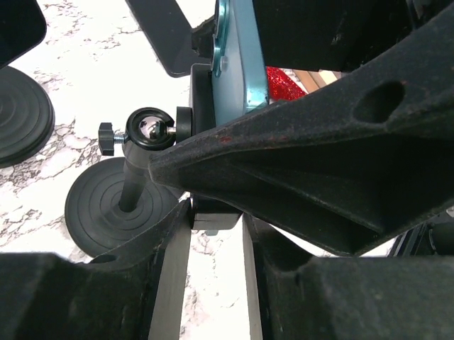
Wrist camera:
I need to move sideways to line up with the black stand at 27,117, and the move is 19.4 cm to the left.
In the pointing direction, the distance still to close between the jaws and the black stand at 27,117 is 13.7 cm.
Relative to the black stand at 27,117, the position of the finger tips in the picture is lower.
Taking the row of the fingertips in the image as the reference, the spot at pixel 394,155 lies above it.
